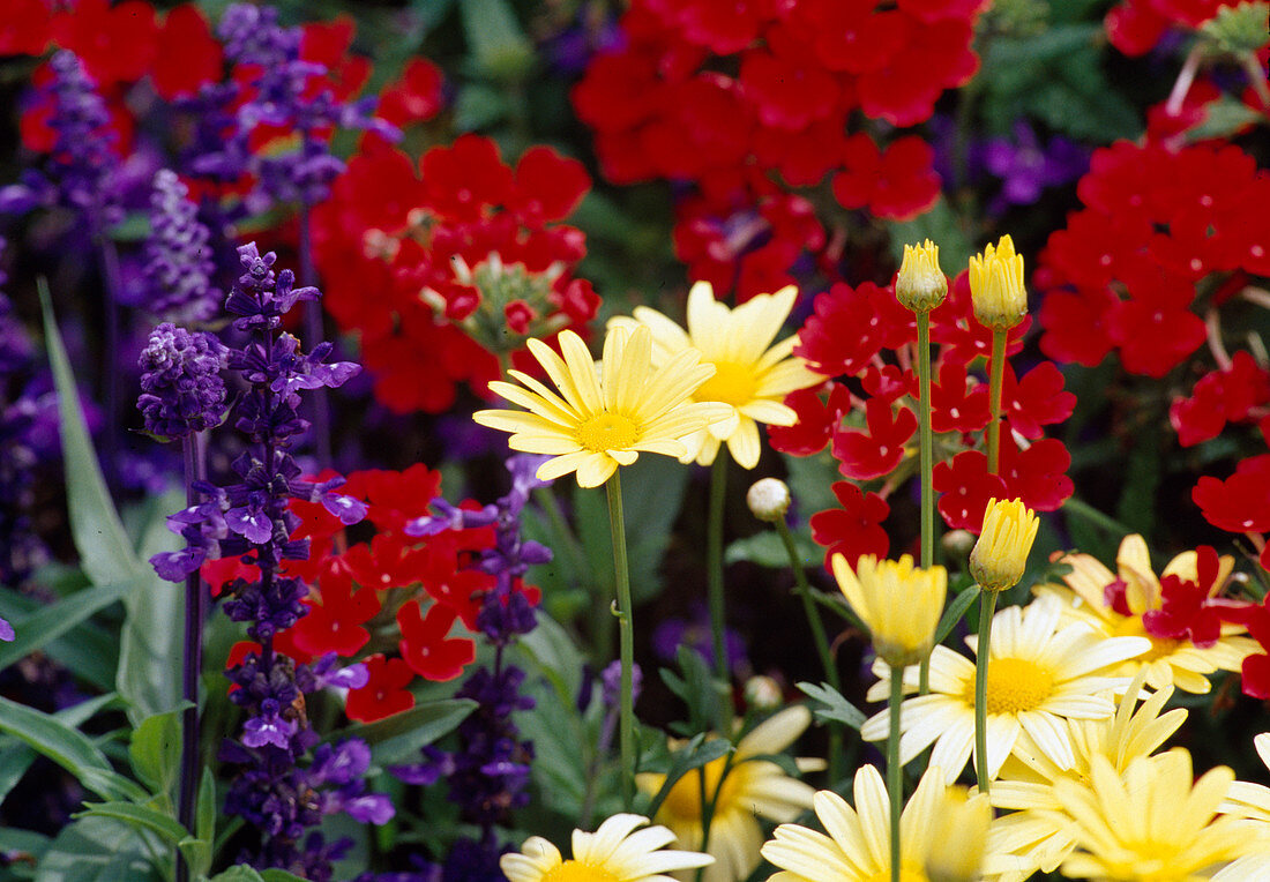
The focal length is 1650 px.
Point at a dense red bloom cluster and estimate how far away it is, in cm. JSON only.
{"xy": [385, 589], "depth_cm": 39.5}
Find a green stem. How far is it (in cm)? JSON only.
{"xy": [925, 457], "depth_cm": 33.7}
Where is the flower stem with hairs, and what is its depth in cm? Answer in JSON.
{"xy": [622, 638], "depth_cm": 34.8}
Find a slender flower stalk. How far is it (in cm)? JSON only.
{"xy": [923, 299], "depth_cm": 32.8}
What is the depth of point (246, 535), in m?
0.34
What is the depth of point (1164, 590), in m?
0.37
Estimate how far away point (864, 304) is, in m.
0.38
